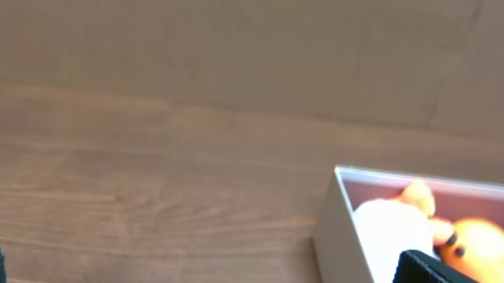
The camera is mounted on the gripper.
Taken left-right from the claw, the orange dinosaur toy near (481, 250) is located 9.8 inches right.
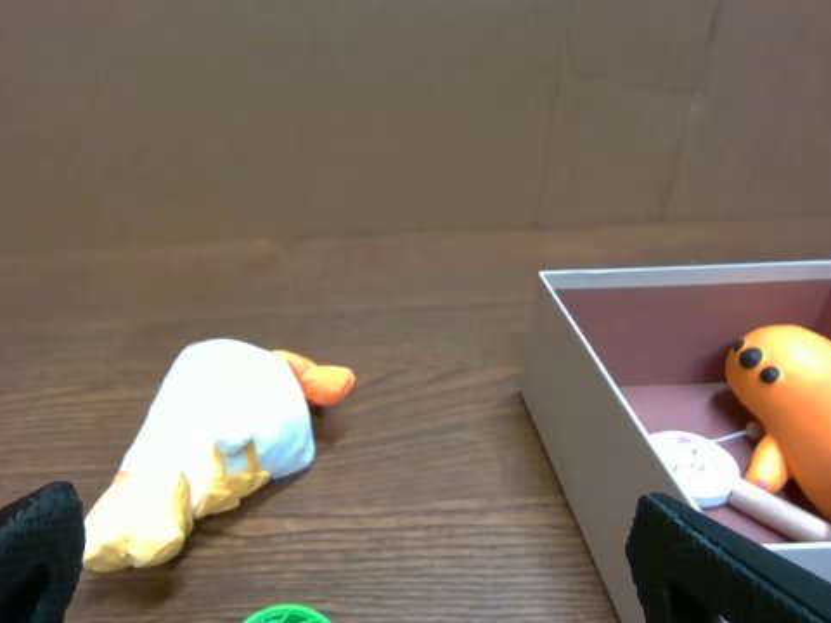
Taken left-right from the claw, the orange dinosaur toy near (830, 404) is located 9.4 inches right.
